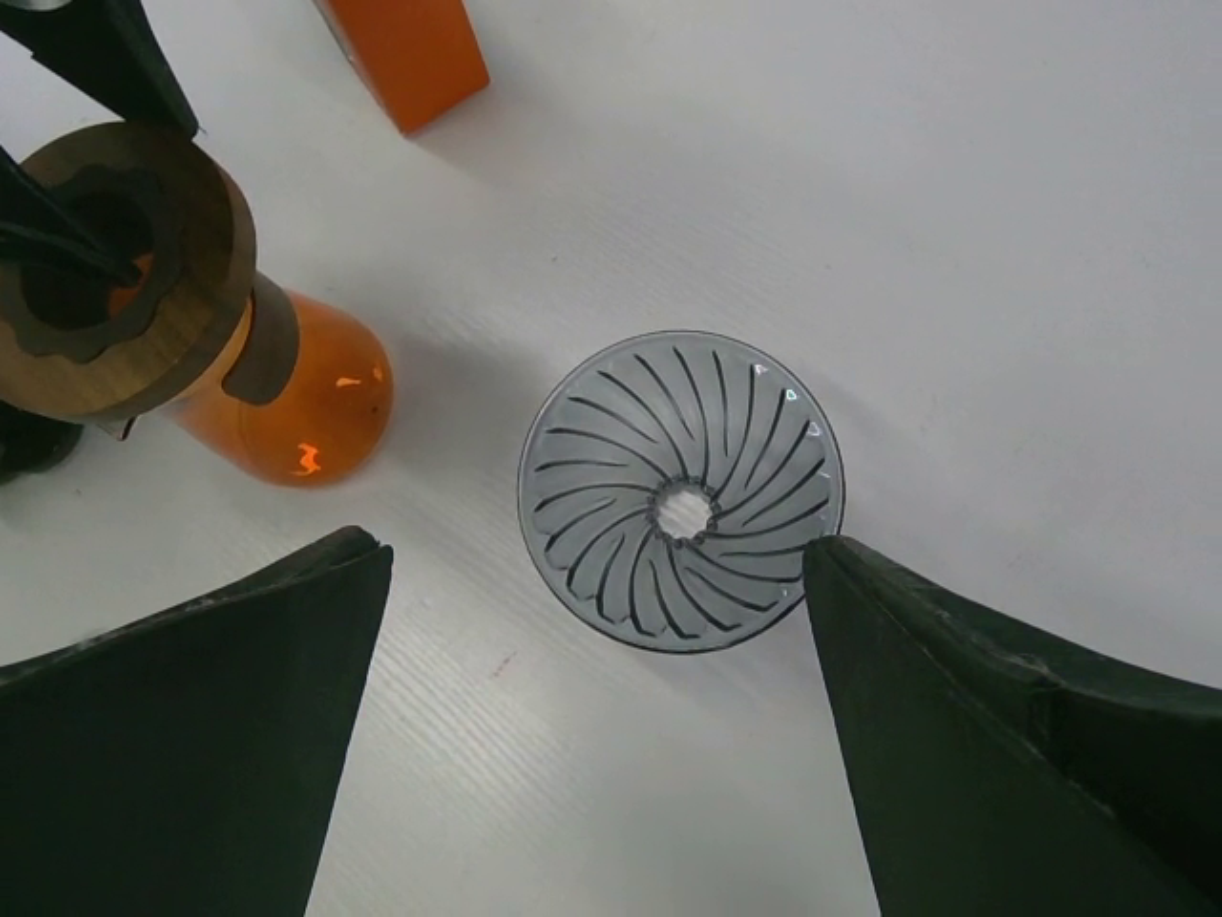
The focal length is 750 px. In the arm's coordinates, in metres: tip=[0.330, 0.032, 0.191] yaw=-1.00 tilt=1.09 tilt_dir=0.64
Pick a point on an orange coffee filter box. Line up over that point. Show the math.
Orange coffee filter box: at (413, 48)
Spot straight below the gripper: (645, 579)
Error right in the image ≈ -0.107 m
Error up in the image ≈ 0.244 m
Image right, in the arm's axes = (cos(yaw), sin(yaw)) = (cos(-1.00), sin(-1.00)) = (0.540, -0.841)
Image up, in the arm's axes = (-sin(yaw), cos(yaw)) = (0.841, 0.540)
Move = error right × image right + error up × image up = -0.107 × (0.540, -0.841) + 0.244 × (0.841, 0.540) = (0.147, 0.222) m
Target = tip + move = (0.330, 0.032) + (0.147, 0.222) = (0.477, 0.254) m
Distance to move = √(0.147² + 0.222²) = 0.266 m
Lined up already (within 0.02 m)? 0.266 ≥ 0.02, so no
